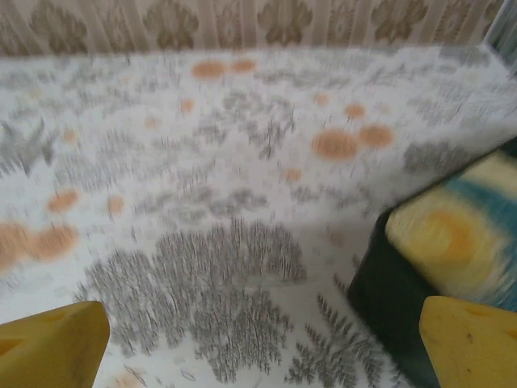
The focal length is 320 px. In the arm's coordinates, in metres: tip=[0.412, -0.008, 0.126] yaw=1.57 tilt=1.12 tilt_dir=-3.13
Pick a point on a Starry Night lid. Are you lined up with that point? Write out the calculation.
Starry Night lid: pixel (455, 230)
Going straight down, the gripper lands at: (270, 378)
Error right in the picture ≈ 0.082 m
Error up in the picture ≈ 0.041 m
Picture right, in the arm's axes = (cos(yaw), sin(yaw)) = (cos(1.57), sin(1.57)) = (0.001, 1.000)
Picture up, in the arm's axes = (-sin(yaw), cos(yaw)) = (-1.000, 0.001)
Move = error right · picture right + error up · picture up = 0.082 · (0.001, 1.000) + 0.041 · (-1.000, 0.001) = (-0.041, 0.082) m
New position = tip + move = (0.412, -0.008) + (-0.041, 0.082) = (0.371, 0.074) m
Distance to move = √((-0.041)² + 0.082²) = 0.092 m
Lined up (within 0.02 m)? 0.092 ≥ 0.02, so no
